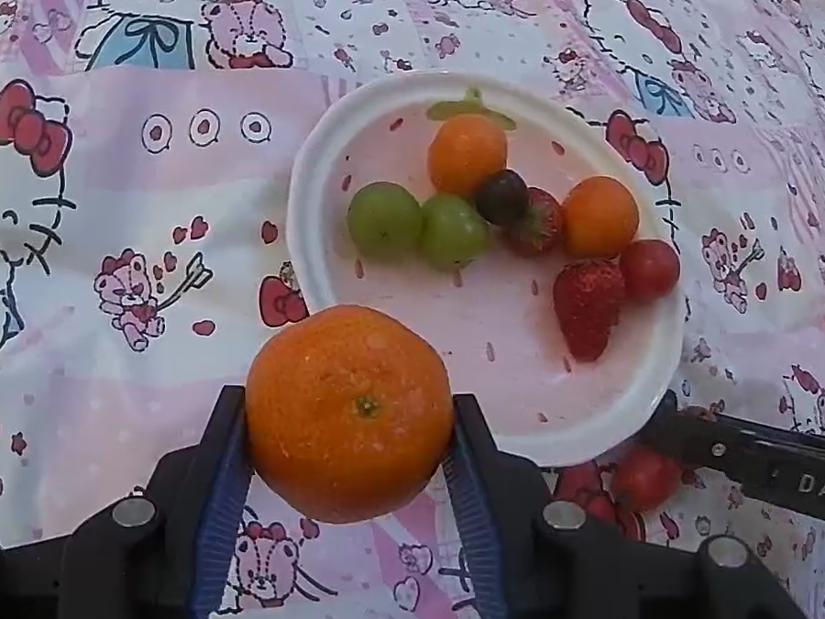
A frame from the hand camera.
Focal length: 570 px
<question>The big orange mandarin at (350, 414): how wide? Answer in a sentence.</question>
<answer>The real-world width of the big orange mandarin at (350, 414) is close to 0.040 m.</answer>
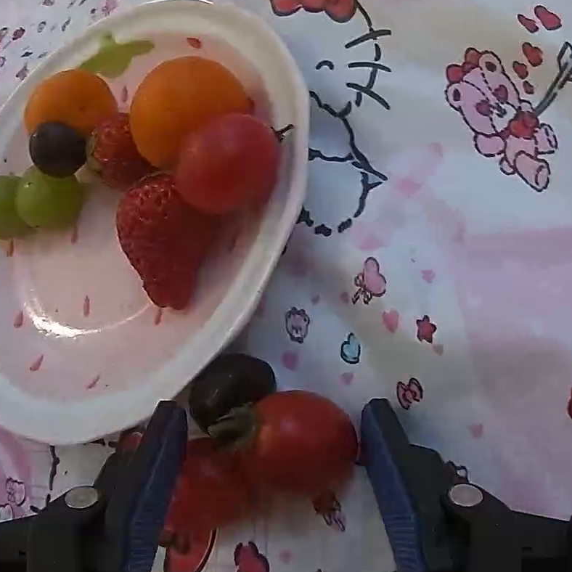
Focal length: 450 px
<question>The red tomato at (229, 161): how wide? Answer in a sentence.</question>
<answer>The real-world width of the red tomato at (229, 161) is close to 0.032 m.</answer>
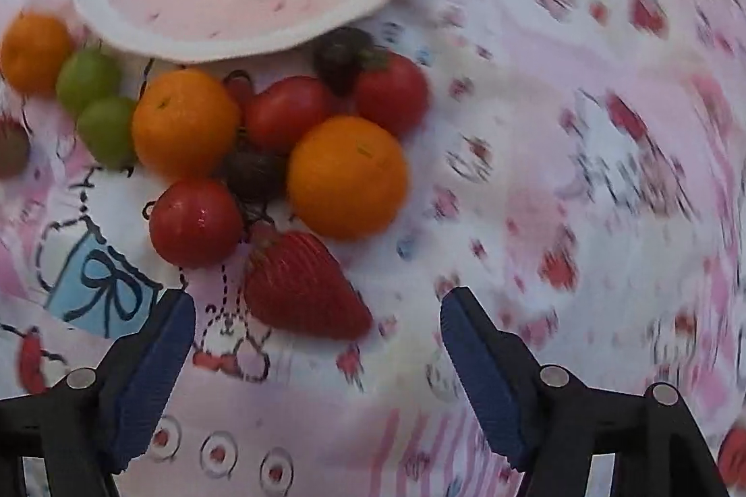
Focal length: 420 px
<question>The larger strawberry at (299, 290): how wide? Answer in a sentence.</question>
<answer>The real-world width of the larger strawberry at (299, 290) is close to 0.037 m.</answer>
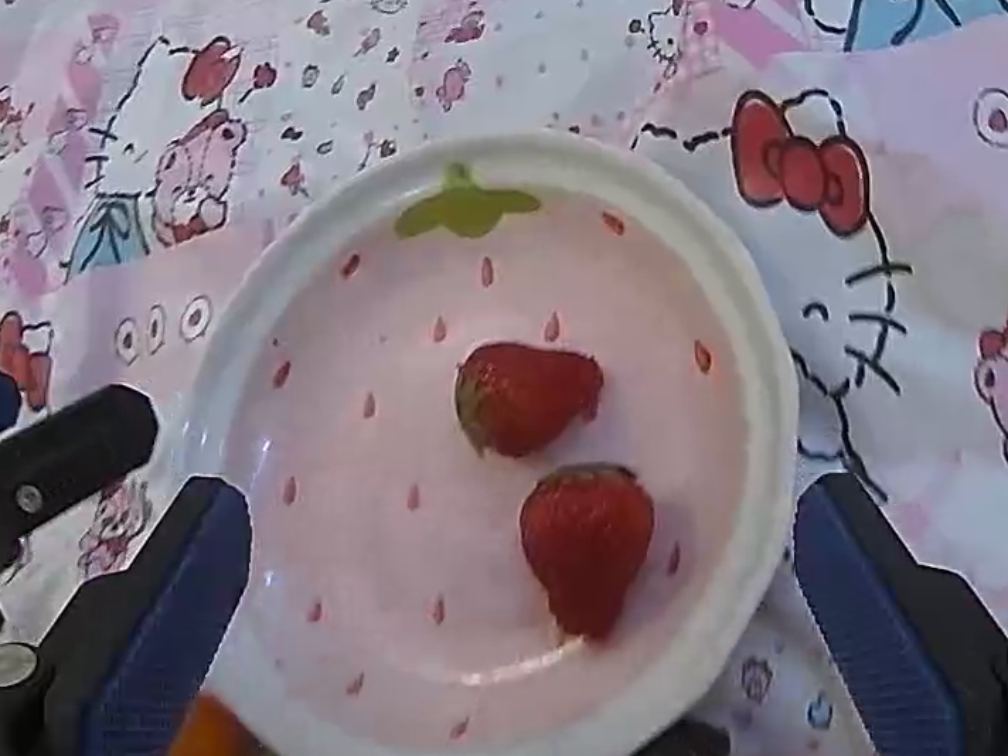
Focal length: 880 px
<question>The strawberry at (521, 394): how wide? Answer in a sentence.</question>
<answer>The real-world width of the strawberry at (521, 394) is close to 0.040 m.</answer>
